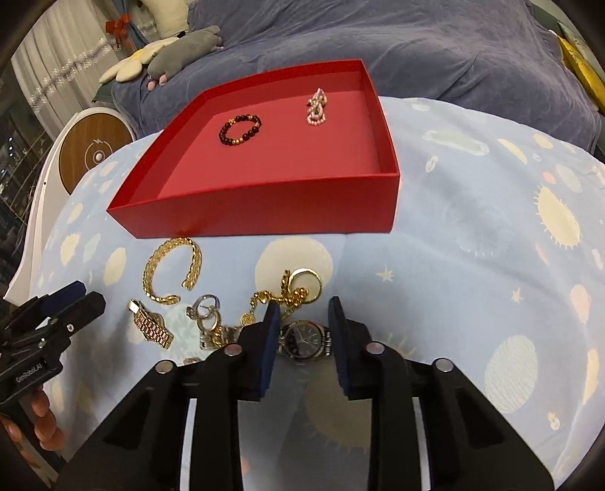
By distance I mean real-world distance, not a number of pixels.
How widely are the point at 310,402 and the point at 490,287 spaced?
0.412 feet

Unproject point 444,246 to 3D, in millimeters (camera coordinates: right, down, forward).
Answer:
(91, 1, 130)

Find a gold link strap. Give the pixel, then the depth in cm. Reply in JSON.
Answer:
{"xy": [151, 328], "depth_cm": 13.6}

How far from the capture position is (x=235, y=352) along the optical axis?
7.5 cm

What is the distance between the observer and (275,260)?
0.152 meters

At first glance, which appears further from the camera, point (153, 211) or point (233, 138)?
point (233, 138)

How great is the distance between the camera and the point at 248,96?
0.285 meters

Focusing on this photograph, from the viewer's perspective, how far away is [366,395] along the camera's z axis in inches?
2.59

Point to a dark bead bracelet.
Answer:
(240, 129)

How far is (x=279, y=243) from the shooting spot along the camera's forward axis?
159 mm

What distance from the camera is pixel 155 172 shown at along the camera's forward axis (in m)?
0.218

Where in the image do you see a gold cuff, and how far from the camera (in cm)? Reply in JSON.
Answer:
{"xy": [170, 270], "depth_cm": 16.8}

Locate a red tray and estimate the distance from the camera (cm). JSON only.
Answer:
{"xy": [265, 219], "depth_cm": 14.7}

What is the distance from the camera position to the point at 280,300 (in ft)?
0.446

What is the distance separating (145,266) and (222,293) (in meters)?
0.087

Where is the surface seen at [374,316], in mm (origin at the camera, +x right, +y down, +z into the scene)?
(39, 39, 120)

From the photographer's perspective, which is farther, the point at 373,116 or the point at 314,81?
the point at 314,81

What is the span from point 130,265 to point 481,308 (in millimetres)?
287

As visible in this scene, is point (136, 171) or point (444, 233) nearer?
point (444, 233)

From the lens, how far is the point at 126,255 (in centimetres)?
19.2

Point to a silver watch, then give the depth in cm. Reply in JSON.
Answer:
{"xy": [304, 338], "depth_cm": 11.6}

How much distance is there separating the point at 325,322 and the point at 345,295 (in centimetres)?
2.0
